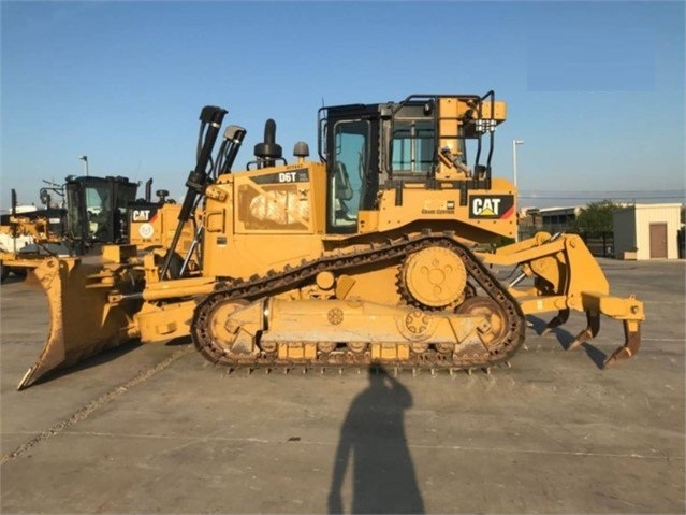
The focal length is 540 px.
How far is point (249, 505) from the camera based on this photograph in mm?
3758

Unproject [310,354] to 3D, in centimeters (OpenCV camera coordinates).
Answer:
(-42, 126, 696)

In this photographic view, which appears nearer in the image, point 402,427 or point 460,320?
point 402,427

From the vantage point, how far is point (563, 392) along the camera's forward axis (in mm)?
6273

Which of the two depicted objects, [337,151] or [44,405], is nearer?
[44,405]

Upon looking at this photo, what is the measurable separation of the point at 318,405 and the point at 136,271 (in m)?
4.62

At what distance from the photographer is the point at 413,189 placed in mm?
7105

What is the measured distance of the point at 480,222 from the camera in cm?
701

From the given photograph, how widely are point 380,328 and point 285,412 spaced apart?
5.73 feet

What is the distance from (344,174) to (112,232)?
43.6 feet

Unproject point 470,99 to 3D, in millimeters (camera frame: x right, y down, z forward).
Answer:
(1774, -2191, 7430)

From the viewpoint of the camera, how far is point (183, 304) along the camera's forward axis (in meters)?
7.47

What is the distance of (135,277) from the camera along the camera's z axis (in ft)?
28.9

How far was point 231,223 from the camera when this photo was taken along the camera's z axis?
7785mm

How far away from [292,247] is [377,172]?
5.23 feet

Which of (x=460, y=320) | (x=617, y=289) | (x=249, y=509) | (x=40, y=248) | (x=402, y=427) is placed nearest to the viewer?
(x=249, y=509)

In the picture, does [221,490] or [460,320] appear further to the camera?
[460,320]

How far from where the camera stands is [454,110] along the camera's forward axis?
7309 millimetres

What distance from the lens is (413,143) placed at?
743 cm

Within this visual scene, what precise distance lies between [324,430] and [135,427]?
184 cm

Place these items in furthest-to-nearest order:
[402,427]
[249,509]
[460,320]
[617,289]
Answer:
[617,289], [460,320], [402,427], [249,509]

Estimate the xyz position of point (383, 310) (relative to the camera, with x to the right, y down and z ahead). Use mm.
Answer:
(521, 672, 6832)

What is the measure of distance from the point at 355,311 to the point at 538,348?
11.5ft
